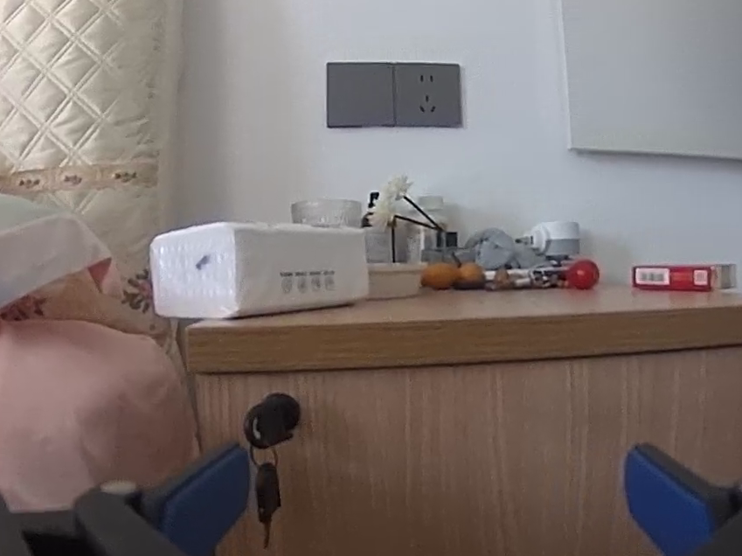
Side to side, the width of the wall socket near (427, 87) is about 8.5 cm.
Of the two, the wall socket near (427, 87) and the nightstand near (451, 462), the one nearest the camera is the nightstand.
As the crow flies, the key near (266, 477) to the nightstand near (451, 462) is 10.6 cm.
